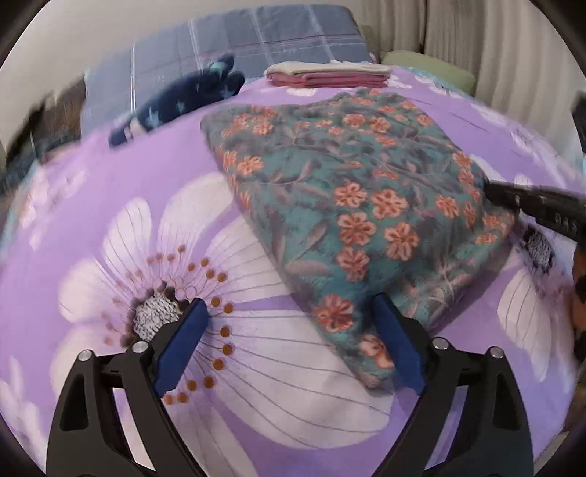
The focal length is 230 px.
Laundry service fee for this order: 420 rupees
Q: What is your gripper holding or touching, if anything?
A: A teal cloth with orange flowers
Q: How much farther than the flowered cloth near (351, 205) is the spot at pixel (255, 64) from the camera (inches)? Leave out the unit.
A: 25.5
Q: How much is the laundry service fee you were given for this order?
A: 420 rupees
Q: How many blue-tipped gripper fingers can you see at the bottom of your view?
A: Two
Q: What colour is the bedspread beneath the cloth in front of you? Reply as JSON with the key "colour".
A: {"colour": "purple"}
